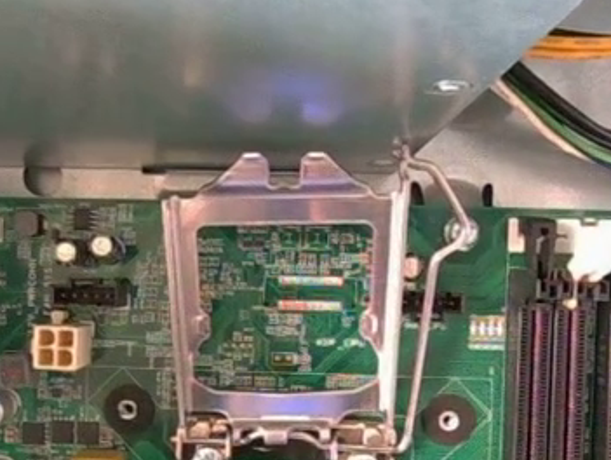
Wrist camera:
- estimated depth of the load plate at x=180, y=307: 14.2 centimetres
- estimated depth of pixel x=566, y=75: 17.9 centimetres
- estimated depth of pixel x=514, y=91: 15.7 centimetres
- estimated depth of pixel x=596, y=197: 17.4 centimetres
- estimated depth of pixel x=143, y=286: 16.0 centimetres
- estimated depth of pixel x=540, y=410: 15.6 centimetres
